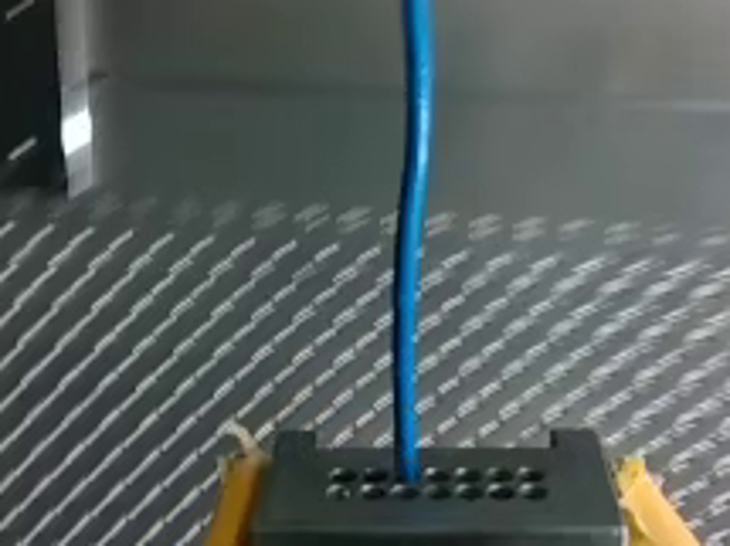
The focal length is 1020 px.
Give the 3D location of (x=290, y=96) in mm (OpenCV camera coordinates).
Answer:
(-33, -77, 459)

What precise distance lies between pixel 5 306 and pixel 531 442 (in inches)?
10.50

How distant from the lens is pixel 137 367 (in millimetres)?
510

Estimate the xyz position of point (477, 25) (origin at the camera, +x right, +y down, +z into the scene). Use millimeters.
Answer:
(47, -103, 434)

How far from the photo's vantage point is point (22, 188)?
19.38 inches

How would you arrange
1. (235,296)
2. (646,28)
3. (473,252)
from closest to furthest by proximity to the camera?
(646,28)
(473,252)
(235,296)

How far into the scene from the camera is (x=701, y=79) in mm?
420

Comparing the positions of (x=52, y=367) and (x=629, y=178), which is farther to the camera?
(x=52, y=367)

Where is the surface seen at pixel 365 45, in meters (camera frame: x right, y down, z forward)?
(0.000, -0.097, 0.446)

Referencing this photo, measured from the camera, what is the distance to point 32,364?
52.2cm

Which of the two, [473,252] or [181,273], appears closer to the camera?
[473,252]

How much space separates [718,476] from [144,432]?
0.28 metres

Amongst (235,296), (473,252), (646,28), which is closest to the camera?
(646,28)

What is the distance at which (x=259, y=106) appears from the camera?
46.3 centimetres

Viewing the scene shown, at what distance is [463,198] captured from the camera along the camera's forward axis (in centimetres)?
45.4

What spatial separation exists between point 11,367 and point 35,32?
0.17 metres

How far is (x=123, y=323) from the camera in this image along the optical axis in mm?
505

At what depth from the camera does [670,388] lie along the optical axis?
456 mm

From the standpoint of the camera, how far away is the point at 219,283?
48.9cm

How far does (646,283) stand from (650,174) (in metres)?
0.05

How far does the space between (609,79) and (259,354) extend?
0.20 m

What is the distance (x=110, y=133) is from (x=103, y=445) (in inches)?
6.26

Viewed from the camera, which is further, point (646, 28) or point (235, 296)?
point (235, 296)
